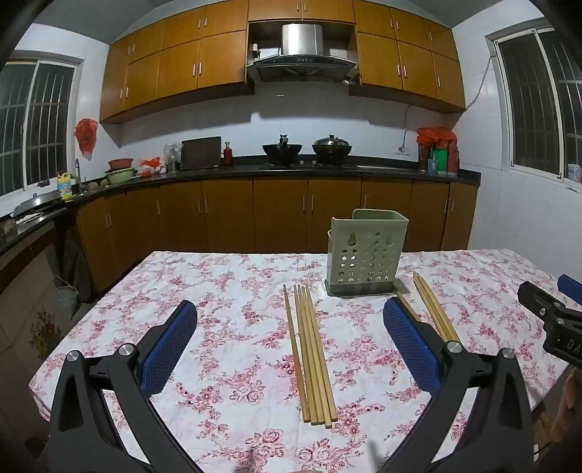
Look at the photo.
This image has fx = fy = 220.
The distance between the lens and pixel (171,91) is 142.9 centimeters.
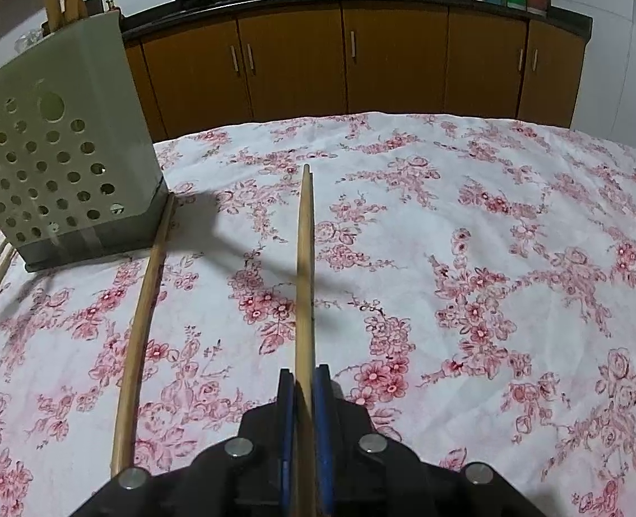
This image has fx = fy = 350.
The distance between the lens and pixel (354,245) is 18.8 centimeters.
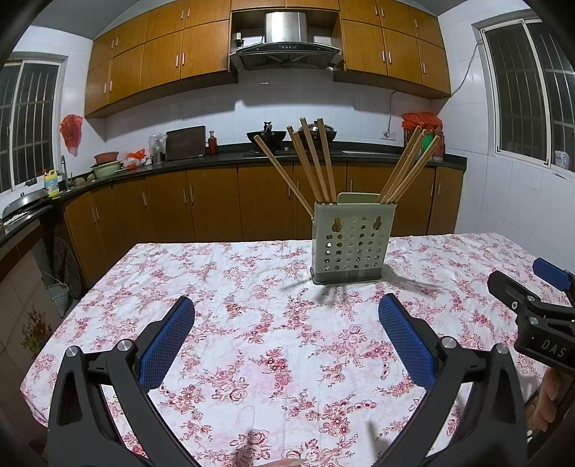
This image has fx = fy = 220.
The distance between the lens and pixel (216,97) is 172.6 centimeters.
